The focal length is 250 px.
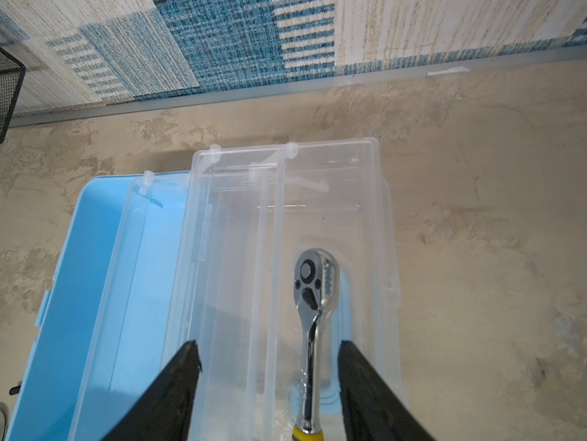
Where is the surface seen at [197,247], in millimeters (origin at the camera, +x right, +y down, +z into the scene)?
(-68, 18, 169)

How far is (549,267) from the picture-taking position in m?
0.240

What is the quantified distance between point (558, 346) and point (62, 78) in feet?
2.281

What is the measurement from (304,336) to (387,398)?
0.239 ft

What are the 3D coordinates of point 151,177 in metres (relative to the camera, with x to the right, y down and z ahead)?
(-0.132, -0.037, 0.217)

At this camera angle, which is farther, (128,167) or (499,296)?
(128,167)

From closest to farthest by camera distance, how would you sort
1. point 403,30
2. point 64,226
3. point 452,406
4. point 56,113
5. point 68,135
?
point 452,406 < point 403,30 < point 64,226 < point 68,135 < point 56,113

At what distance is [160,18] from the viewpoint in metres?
0.296

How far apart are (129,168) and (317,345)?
1.182ft

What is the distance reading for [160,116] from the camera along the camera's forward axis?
0.367 meters

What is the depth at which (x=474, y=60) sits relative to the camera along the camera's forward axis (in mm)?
324

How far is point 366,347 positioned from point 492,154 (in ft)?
0.732

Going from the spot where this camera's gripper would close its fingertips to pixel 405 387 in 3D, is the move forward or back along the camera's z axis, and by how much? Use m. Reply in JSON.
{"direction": "forward", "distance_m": 0.133}

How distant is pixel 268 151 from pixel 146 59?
322mm

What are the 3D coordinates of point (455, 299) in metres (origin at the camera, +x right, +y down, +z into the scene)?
(0.145, 0.067, 0.242)

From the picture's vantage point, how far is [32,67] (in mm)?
357

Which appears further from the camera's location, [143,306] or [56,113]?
[56,113]

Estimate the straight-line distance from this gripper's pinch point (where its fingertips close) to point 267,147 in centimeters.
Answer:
12.2

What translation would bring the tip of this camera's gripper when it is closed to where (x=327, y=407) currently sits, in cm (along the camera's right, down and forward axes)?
(4.1, 10.8, 13.6)

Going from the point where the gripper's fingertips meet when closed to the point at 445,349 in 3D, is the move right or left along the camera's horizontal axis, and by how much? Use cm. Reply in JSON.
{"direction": "right", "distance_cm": 14.2}

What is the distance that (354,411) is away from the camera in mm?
83

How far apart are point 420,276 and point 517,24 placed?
0.936 ft

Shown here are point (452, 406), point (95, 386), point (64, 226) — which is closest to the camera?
point (452, 406)

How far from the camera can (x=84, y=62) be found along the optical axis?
1.146 feet

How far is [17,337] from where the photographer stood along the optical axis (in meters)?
0.296

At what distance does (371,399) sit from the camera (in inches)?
2.76
